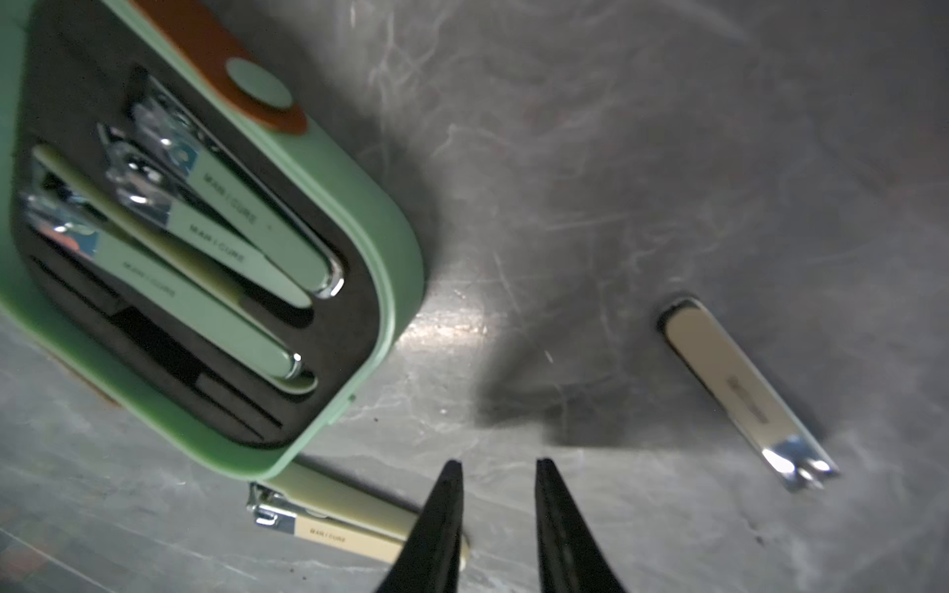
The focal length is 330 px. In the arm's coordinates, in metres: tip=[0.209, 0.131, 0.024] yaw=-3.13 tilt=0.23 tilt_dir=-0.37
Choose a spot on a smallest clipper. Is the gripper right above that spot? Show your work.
Smallest clipper: pixel (700, 340)
Spot straight below the gripper: (494, 437)
Gap right in the image ≈ 0.052 m
Gap up in the image ≈ 0.040 m
Image right, in the arm's axes = (cos(yaw), sin(yaw)) = (cos(-3.13), sin(-3.13)) = (-1.000, -0.012)
Image up, in the arm's axes = (-sin(yaw), cos(yaw)) = (0.012, -1.000)
Move = gap right * image right + gap up * image up = 0.052 * (-1.000, -0.012) + 0.040 * (0.012, -1.000) = (-0.052, -0.041) m
New position = tip + move = (0.209, 0.131) + (-0.052, -0.041) = (0.157, 0.090) m
Distance to move = sqrt((-0.052)^2 + (-0.041)^2) = 0.066 m
Lined up (within 0.02 m)? 0.066 >= 0.02, so no
